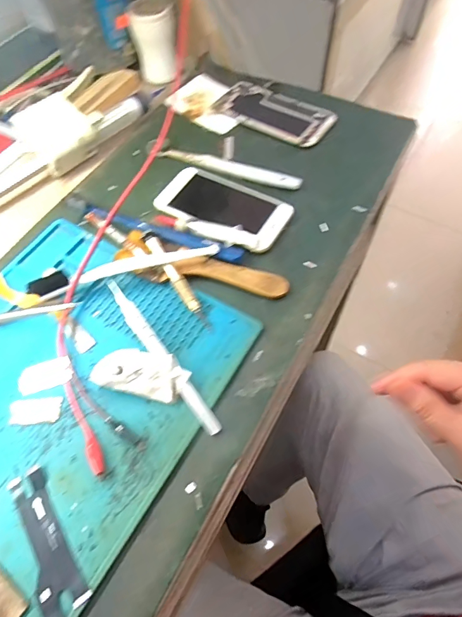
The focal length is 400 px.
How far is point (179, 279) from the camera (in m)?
0.356
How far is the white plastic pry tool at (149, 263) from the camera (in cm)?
37.4
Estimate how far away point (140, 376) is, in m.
0.313
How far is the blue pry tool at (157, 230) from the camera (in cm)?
39.0
